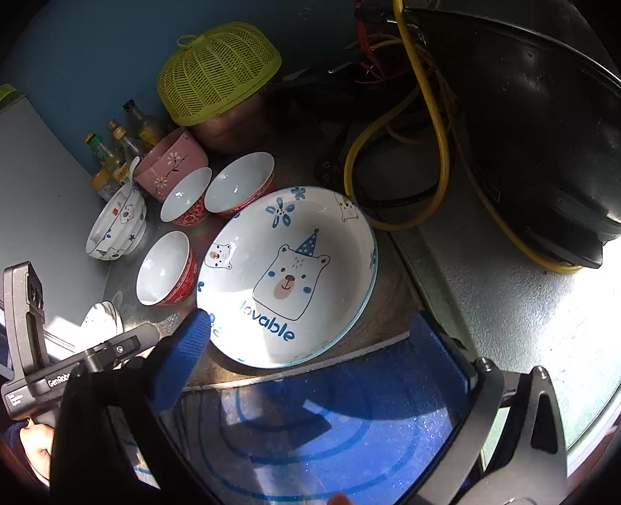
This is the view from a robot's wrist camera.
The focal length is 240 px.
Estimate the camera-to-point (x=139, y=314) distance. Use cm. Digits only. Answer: 29.4
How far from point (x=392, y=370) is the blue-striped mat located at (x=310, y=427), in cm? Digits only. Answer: 8.2
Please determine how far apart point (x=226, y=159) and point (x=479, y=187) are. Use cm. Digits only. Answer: 43.0
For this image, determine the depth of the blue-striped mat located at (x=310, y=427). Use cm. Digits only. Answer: 15.4
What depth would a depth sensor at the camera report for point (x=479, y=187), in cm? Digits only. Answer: 17.7
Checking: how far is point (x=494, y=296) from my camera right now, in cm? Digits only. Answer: 13.5
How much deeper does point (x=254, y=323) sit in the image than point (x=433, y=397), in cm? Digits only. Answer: 7.2
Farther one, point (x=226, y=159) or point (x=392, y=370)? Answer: point (x=226, y=159)
